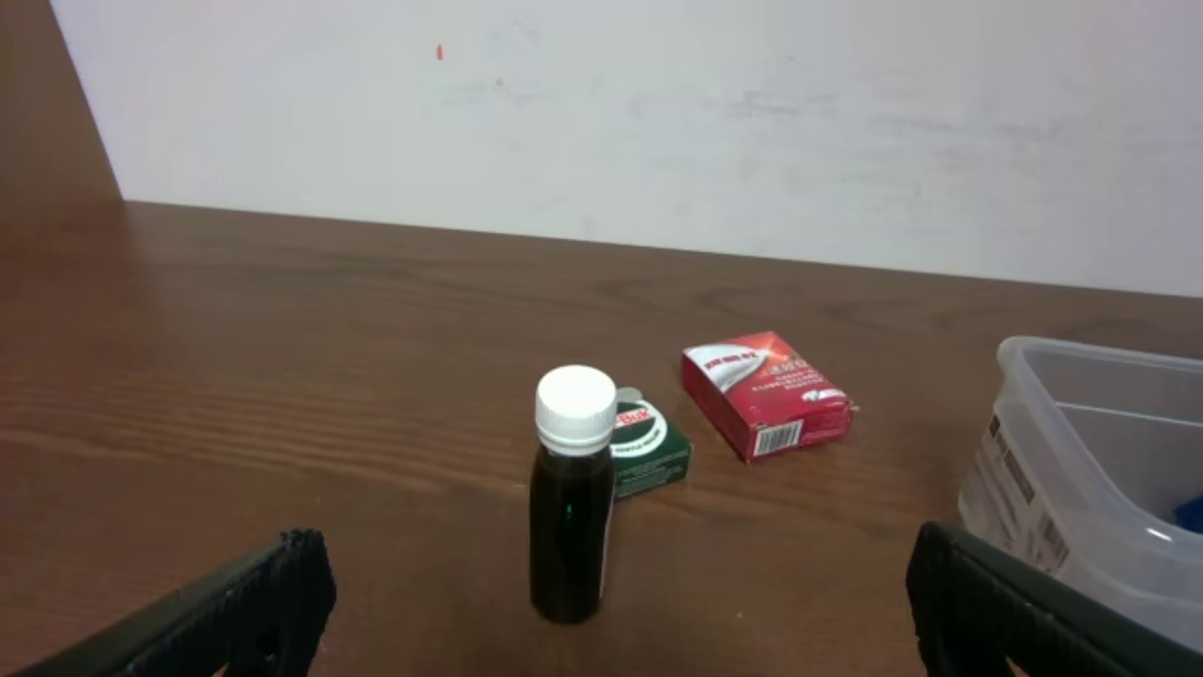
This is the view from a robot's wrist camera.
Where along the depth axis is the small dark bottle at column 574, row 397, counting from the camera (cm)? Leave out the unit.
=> 21.4
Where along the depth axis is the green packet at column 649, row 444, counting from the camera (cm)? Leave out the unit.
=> 32.4
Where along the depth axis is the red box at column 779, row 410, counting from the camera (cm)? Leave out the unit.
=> 34.9
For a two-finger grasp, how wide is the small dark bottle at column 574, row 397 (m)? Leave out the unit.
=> 0.031
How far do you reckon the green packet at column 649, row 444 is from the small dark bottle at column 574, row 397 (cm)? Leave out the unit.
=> 12.0
